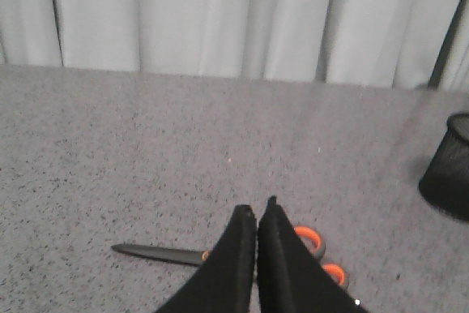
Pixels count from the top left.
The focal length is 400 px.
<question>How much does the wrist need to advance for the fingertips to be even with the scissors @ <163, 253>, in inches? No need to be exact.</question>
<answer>7 inches</answer>
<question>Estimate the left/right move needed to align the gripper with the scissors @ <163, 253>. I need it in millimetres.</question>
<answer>79 millimetres to the left</answer>
